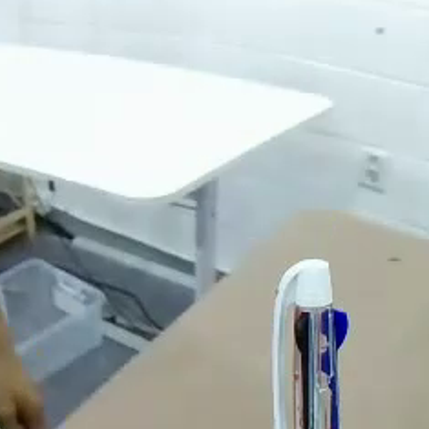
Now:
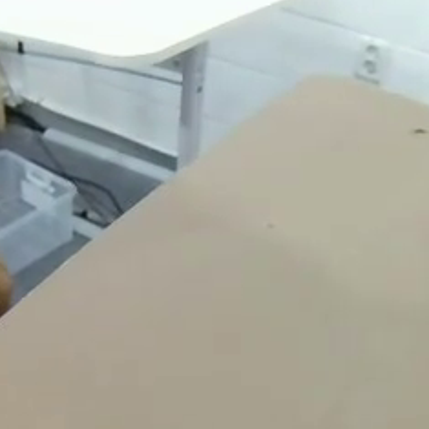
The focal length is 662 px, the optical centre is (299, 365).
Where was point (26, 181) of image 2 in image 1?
[58, 289]
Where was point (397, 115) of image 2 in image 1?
[371, 247]
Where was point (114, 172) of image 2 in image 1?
[139, 278]
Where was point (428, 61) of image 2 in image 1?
[426, 166]
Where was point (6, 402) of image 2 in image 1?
out of view
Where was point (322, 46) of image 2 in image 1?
[328, 156]
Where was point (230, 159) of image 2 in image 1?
[223, 300]
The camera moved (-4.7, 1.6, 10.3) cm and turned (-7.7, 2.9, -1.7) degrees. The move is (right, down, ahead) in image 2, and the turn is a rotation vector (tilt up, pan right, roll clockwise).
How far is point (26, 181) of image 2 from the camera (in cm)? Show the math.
Match in image 1: (58, 289)
Lens distortion: too large to triangulate
Estimated depth ≈ 161.7 cm
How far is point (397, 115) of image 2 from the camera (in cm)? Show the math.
Match in image 1: (371, 247)
Lens distortion: too large to triangulate
Estimated depth ≈ 62.4 cm
